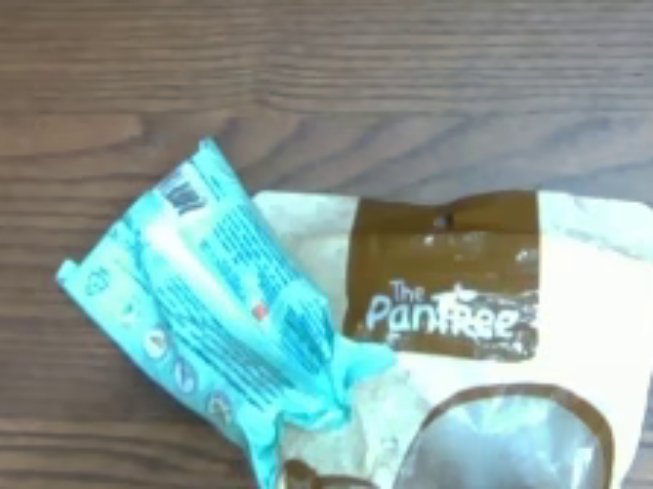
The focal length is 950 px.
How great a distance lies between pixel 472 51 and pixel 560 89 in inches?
1.49

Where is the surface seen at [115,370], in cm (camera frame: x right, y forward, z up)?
(-8.2, 37.3, -4.9)

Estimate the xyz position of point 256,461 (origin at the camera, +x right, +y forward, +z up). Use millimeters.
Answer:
(-23, 309, -69)

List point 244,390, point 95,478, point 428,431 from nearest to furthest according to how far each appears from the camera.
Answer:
point 244,390
point 428,431
point 95,478

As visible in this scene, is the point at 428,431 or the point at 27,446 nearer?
the point at 428,431

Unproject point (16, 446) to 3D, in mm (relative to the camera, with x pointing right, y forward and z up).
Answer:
(-121, 373, -78)

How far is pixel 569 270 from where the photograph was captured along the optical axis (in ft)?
1.10

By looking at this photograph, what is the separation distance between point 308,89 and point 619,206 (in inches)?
5.07

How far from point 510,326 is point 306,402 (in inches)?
3.08

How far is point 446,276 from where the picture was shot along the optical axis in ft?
1.12

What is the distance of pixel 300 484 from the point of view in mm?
337

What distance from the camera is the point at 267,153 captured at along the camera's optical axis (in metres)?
0.38

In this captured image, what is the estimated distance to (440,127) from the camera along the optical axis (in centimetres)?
37.6

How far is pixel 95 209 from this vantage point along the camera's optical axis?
38.3cm

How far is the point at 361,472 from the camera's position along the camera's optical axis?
12.90 inches

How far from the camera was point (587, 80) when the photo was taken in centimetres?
37.3

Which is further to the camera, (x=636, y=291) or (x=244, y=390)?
(x=636, y=291)

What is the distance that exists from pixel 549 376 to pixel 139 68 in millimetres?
202

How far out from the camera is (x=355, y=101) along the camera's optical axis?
1.246ft

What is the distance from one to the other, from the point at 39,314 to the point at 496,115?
0.20 meters

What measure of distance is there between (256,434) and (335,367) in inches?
1.30

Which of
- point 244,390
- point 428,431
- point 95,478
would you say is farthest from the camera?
point 95,478
